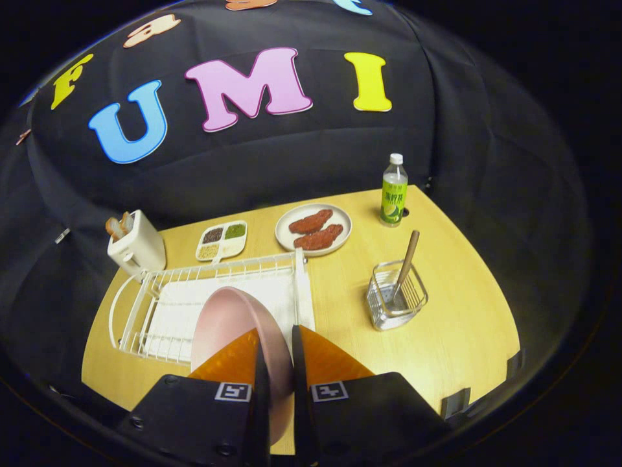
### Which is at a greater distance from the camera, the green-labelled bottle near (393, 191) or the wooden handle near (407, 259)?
the green-labelled bottle

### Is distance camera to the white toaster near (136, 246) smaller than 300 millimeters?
no

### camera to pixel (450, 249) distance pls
439 millimeters

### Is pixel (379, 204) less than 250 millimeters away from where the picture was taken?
no

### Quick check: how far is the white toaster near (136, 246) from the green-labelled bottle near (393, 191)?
645 millimeters

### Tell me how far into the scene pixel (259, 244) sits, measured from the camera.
557 millimeters

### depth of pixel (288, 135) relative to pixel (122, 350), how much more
385 millimeters

